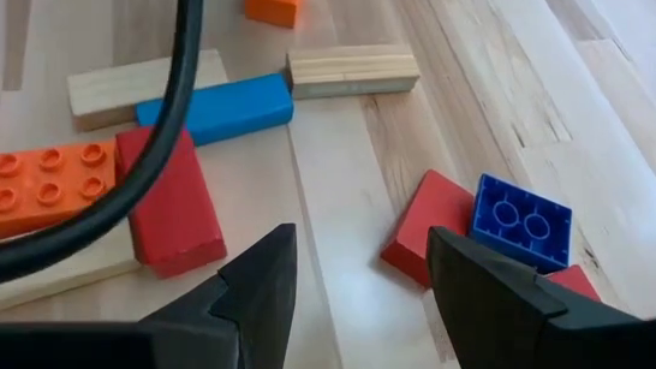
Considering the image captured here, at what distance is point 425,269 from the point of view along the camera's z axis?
0.175 meters

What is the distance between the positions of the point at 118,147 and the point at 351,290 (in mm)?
120

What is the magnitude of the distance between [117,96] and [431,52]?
19.0 cm

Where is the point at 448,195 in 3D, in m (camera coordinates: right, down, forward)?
(0.062, 0.005, 0.201)

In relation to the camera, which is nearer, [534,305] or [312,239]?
[534,305]

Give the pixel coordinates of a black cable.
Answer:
[178, 136]

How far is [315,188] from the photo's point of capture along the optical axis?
0.660ft

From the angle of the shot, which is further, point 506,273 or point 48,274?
point 48,274

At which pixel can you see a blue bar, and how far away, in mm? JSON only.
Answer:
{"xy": [214, 108], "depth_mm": 194}

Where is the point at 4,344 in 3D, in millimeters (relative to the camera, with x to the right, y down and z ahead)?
(-30, 15, 36)

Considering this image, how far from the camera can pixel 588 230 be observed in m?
0.215

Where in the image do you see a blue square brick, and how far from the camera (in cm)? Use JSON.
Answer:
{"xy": [524, 222], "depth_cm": 18.6}

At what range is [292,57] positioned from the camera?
21.5 centimetres

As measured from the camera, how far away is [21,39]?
0.691 feet

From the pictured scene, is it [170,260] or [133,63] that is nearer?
[170,260]

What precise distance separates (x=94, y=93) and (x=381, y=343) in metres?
0.180

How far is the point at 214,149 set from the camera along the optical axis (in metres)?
0.201

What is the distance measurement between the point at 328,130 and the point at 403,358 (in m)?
0.120

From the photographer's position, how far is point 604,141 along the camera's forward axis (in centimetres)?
24.5

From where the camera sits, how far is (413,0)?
27.4 centimetres

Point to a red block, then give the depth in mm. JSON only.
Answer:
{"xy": [172, 201], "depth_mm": 156}
